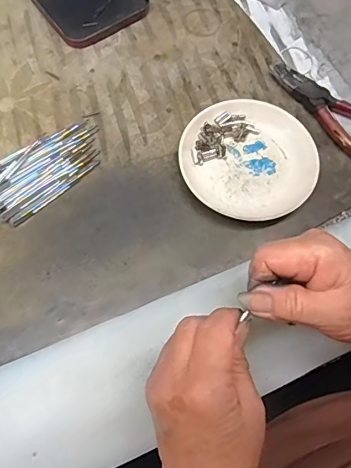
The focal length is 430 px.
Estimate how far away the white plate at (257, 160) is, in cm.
39.4
